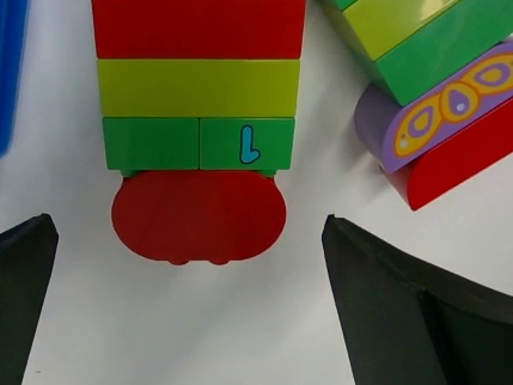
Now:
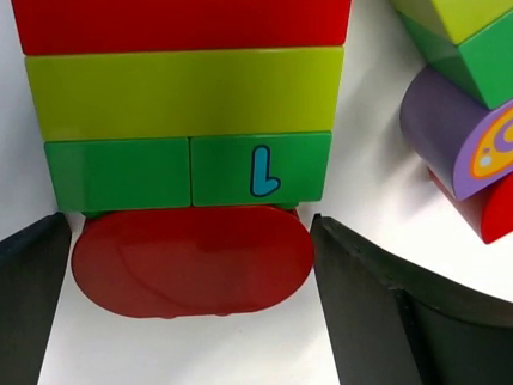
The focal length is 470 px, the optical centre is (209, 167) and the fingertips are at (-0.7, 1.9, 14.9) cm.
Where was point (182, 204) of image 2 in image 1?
[192, 167]
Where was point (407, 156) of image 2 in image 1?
[362, 153]
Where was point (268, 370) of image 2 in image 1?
[265, 348]
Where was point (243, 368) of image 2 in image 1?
[244, 346]
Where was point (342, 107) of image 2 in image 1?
[309, 109]
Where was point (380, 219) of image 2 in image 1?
[349, 202]
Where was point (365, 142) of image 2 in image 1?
[329, 139]
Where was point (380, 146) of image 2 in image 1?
[341, 143]
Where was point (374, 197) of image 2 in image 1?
[342, 184]
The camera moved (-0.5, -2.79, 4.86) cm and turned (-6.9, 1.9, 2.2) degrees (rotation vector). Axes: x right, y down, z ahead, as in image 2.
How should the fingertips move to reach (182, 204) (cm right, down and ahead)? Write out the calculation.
Same point in image 1: (192, 167)
Lens distortion: small
With the camera's turn undone = (192, 167) rotated by (6.9, -1.9, -2.2) degrees = (175, 111)
Parallax in y = 111 - 204 = -93 px
Pixels from centre = 111 - 167 = -56 px
Depth = (focal length · move down - pixels from centre · move ahead) / parallax = (470 · (-2.79) - (-56) · 4.86) / (-93) = (-1311.3 - (-272.16)) / (-93) = -1039.14 / (-93) = 11.2 cm
Right of the camera = (x - centre x) · depth / focal length = (182 - 209) · 11.2 / 470 = -0.6 cm
Down from the camera = (y - centre y) · depth / focal length = (204 - 167) · 11.2 / 470 = 0.9 cm
Offset = (right, down, depth) - fingertips = (-0.6, 0.9, 11.2) - (-0.7, 1.9, 14.9) = (0.1, -1.0, -3.7) cm
Would the fingertips close on that exact spot? no
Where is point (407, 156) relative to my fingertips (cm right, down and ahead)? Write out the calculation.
Same point in image 1: (362, 153)
Lens distortion: small
With the camera's turn undone = (362, 153) rotated by (6.9, -1.9, -2.2) degrees = (345, 91)
Parallax in y = 91 - 156 = -65 px
Pixels from centre = 91 - 167 = -76 px
Depth = (focal length · move down - pixels from centre · move ahead) / parallax = (470 · (-2.79) - (-76) · 4.86) / (-65) = (-1311.3 - (-369.36)) / (-65) = -941.94 / (-65) = 14.5 cm
Right of the camera = (x - centre x) · depth / focal length = (407 - 209) · 14.5 / 470 = 6.1 cm
Down from the camera = (y - centre y) · depth / focal length = (156 - 167) · 14.5 / 470 = -0.3 cm
Offset = (right, down, depth) - fingertips = (6.1, -0.3, 14.5) - (-0.7, 1.9, 14.9) = (6.8, -2.2, -0.4) cm
Would the fingertips close on that exact spot? no
